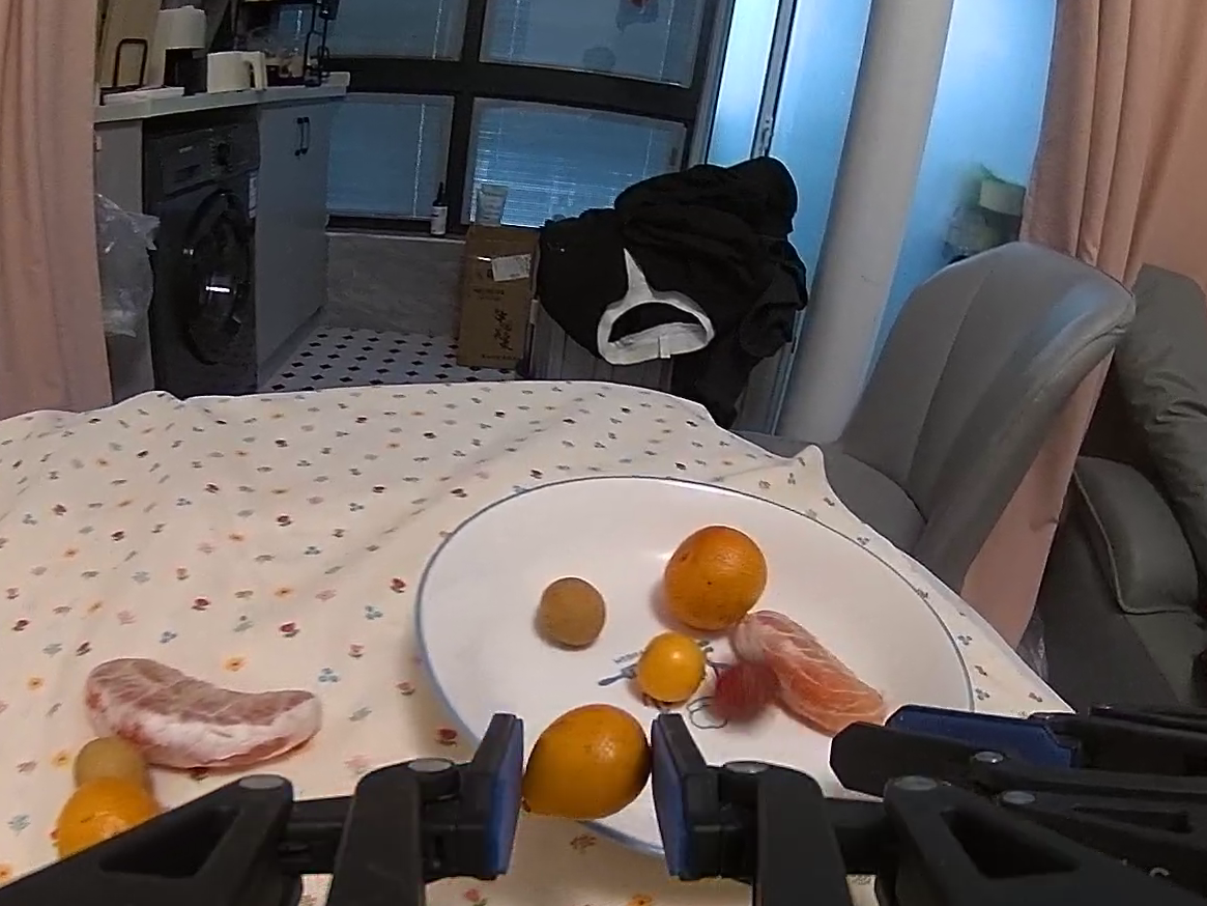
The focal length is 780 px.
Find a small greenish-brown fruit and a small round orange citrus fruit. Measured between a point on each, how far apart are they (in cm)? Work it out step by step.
Small greenish-brown fruit: at (573, 607), depth ~ 29.2 cm
Small round orange citrus fruit: at (590, 762), depth ~ 13.9 cm
Gap across the image ~ 1.9 cm
Depth gap = 29.2 - 13.9 = 15.3 cm
Total distance = sqrt(gap across the image**2 + depth gap**2) = sqrt(1.9**2 + 15.3**2) = 15.4 cm
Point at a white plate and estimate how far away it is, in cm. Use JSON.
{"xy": [612, 533], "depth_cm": 34.0}
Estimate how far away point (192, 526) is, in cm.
32.7
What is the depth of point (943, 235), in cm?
113.5
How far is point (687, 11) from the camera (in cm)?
215.0
